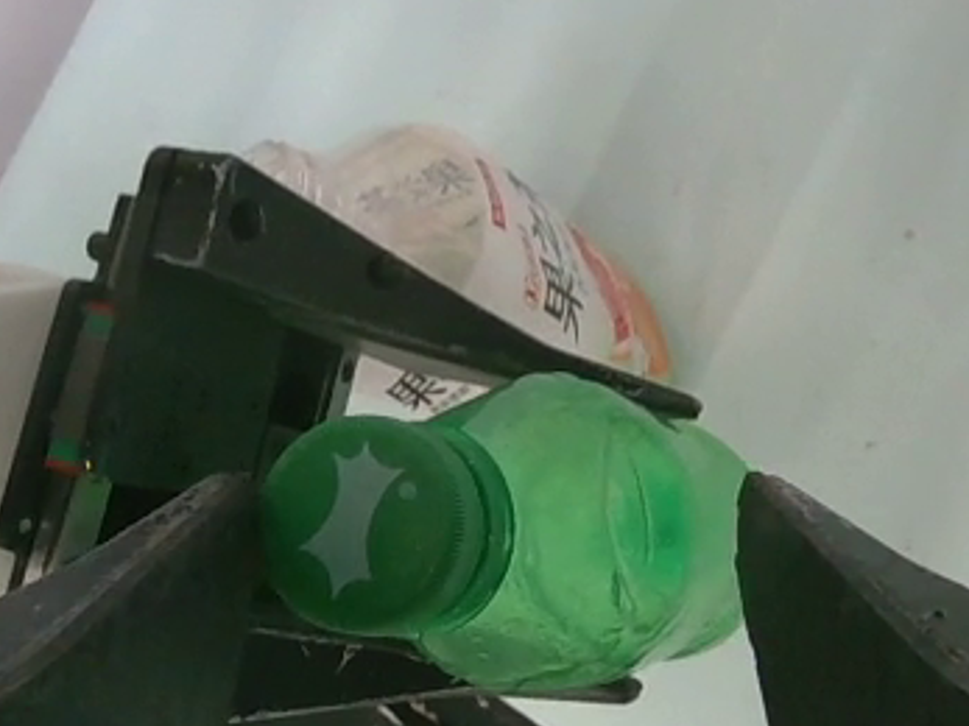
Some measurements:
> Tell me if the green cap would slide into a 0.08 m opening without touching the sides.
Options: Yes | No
Yes
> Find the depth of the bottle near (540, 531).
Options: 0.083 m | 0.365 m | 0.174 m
0.174 m
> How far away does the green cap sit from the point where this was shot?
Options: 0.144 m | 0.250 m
0.144 m
